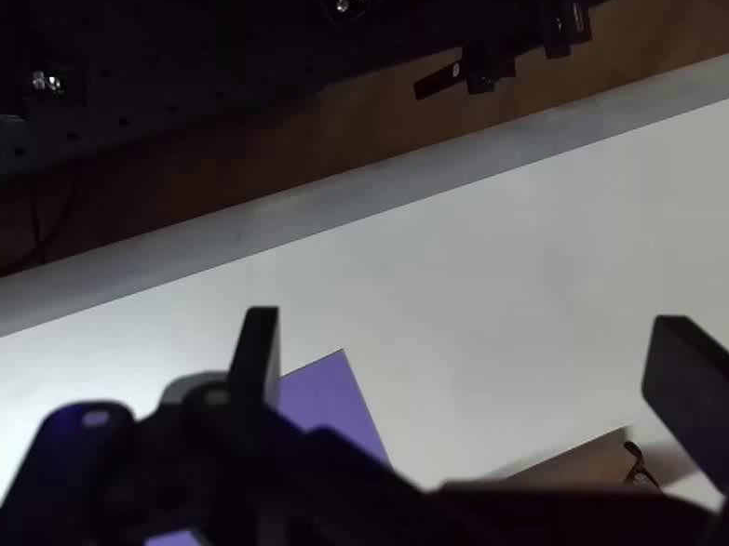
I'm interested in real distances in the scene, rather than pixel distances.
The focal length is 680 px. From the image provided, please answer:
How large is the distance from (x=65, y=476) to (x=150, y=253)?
0.377 metres

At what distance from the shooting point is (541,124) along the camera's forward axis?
0.536 meters

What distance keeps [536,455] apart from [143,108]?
396 mm

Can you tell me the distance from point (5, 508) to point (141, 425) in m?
0.029

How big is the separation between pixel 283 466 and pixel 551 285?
1.568 feet

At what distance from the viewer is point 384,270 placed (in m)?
0.498

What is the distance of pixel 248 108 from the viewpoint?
446 millimetres

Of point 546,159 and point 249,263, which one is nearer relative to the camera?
point 249,263

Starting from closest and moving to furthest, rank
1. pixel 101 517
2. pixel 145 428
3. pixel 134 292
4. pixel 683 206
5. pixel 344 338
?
pixel 101 517
pixel 145 428
pixel 134 292
pixel 344 338
pixel 683 206

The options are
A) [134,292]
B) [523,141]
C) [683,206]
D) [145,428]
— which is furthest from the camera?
[683,206]

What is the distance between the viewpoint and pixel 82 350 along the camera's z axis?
1.442ft

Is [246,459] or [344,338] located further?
[344,338]

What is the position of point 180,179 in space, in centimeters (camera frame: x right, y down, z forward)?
(-29.9, -15.3, 109.5)

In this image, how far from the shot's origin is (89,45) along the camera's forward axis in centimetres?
40.9

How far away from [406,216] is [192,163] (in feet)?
2.263

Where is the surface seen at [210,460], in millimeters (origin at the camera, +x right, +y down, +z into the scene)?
(-25, 30, 109)

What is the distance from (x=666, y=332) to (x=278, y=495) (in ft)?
0.335

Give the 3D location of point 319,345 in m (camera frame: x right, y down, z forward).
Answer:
(-0.032, 0.052, 0.490)

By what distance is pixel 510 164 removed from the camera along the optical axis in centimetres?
52.1

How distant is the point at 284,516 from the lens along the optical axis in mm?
94

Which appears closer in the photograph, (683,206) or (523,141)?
(523,141)

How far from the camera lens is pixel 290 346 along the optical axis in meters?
0.483

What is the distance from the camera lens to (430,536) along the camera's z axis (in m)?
0.077
